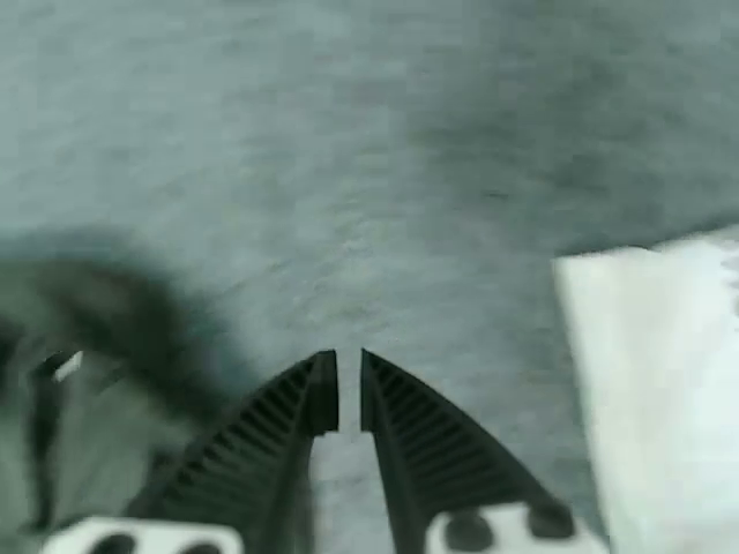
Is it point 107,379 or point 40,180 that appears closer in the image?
point 107,379

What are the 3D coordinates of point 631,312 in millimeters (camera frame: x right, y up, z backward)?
(116, -15, -230)

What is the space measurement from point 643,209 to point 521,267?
0.057 meters

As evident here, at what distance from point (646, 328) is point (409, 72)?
0.505 feet

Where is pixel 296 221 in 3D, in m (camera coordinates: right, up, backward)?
(-0.033, 0.027, -0.242)

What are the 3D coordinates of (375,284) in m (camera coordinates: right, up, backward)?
(0.004, -0.003, -0.240)

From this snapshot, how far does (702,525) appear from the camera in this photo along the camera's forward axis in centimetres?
23.1

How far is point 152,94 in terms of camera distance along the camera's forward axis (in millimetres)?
246

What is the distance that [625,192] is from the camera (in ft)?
0.748

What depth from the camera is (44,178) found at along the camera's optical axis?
0.833 feet

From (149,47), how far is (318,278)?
0.134 meters

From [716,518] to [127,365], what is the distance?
0.850ft

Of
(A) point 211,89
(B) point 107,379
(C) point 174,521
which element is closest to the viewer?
(C) point 174,521

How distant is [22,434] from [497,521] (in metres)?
0.217

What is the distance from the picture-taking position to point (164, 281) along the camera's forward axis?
249 mm

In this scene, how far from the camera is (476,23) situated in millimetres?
229

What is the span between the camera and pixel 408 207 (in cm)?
23.7

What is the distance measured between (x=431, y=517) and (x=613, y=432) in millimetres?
188

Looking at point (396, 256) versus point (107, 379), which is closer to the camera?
point (107, 379)

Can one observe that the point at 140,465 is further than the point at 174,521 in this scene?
Yes

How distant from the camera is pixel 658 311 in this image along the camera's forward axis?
0.748ft

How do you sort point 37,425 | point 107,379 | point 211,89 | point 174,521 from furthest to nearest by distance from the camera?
point 211,89 > point 37,425 > point 107,379 > point 174,521

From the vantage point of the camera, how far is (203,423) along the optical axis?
21.3 centimetres
